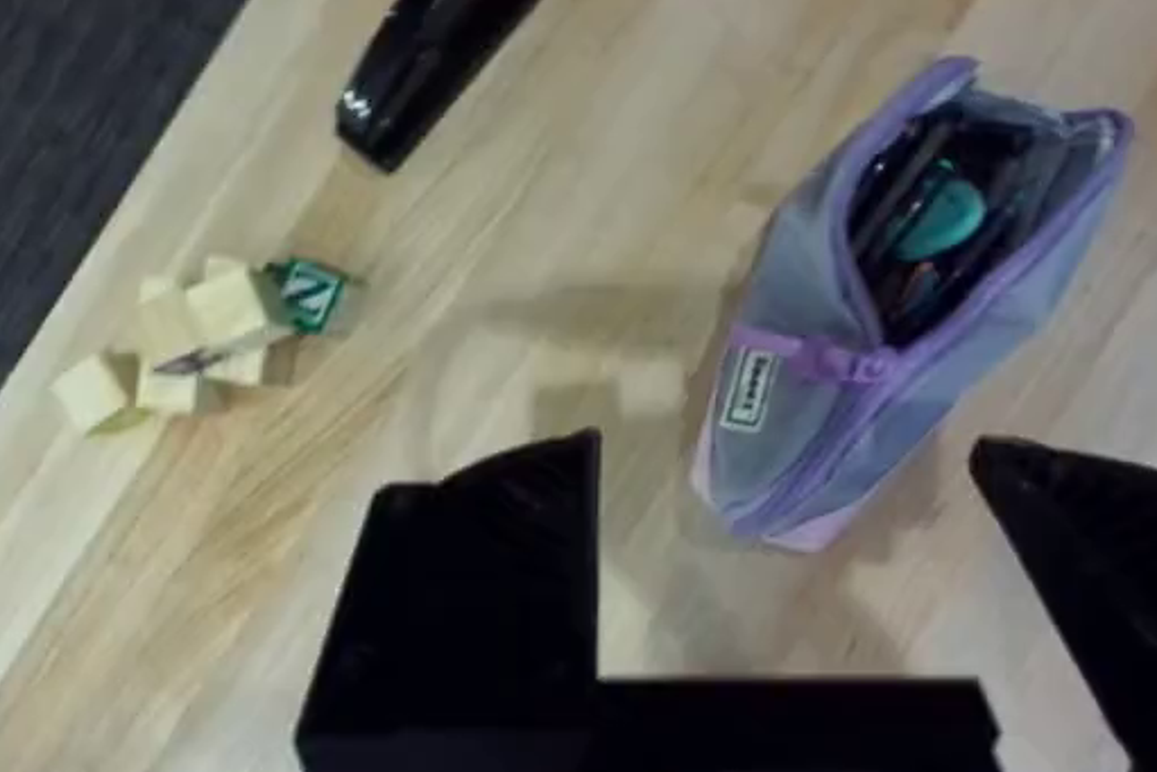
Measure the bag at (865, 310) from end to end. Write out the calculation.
Actual size: about 22.0 cm
Edge pixels: (696, 487), (1053, 114)
Size in pixels = sqrt((1053 - 696)^2 + (487 - 114)^2) = 516 px
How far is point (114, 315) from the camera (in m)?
0.427
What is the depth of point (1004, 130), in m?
0.362
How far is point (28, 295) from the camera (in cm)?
136.7
